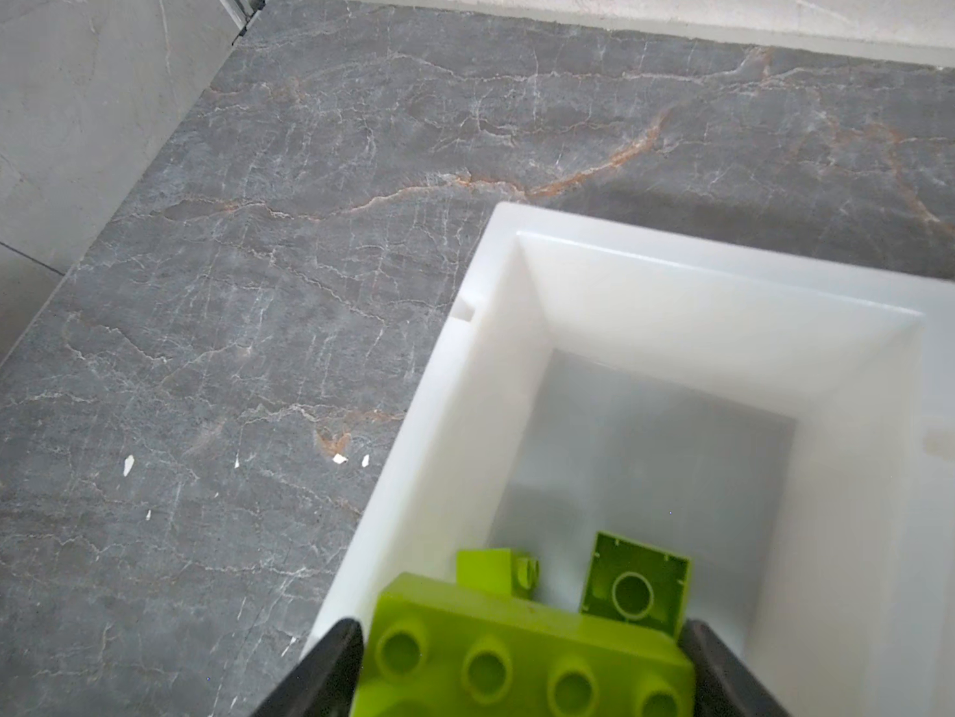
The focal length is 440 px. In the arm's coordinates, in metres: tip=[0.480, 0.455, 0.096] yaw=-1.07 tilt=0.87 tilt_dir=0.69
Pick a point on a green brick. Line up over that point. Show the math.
Green brick: at (518, 689)
Where the gripper would land: (519, 639)
Error right in the image ~ 0.005 m
Error up in the image ~ -0.005 m
Image right, in the arm's axes = (cos(yaw), sin(yaw)) = (cos(-1.07), sin(-1.07)) = (0.480, -0.877)
Image up, in the arm's axes = (-sin(yaw), cos(yaw)) = (0.877, 0.480)
Move = error right * image right + error up * image up = 0.005 * (0.480, -0.877) + (-0.005) * (0.877, 0.480) = (-0.002, -0.007) m
Target = tip + move = (0.480, 0.455) + (-0.002, -0.007) = (0.478, 0.448) m
Length of the move = sqrt((-0.002)**2 + (-0.007)**2) = 0.007 m
Lined up already (within 0.02 m)? 0.007 < 0.02, so yes
